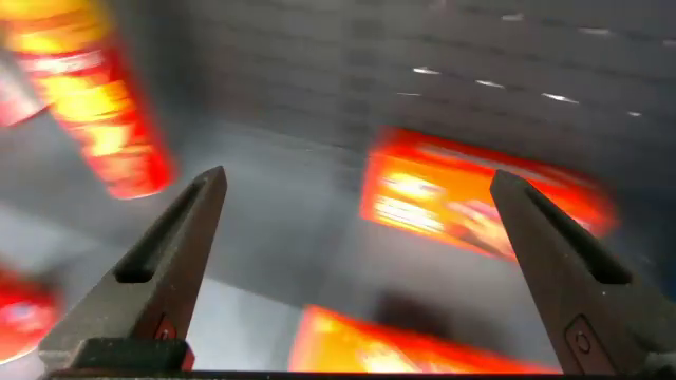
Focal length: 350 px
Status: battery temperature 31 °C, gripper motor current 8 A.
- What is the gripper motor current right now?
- The gripper motor current is 8 A.
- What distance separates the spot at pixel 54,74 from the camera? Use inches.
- 10.5 inches
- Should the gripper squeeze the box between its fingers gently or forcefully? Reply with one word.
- Gently
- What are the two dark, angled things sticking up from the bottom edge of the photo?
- The gripper's fingers
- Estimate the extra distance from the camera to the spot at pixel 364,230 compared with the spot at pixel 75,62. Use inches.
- 4.2 inches
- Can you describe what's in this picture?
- A blurry view between two dark gripper fingers shows several bright red and orange packaged items on a grey surface.
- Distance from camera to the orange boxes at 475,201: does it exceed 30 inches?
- no
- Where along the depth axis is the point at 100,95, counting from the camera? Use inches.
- 11.6 inches
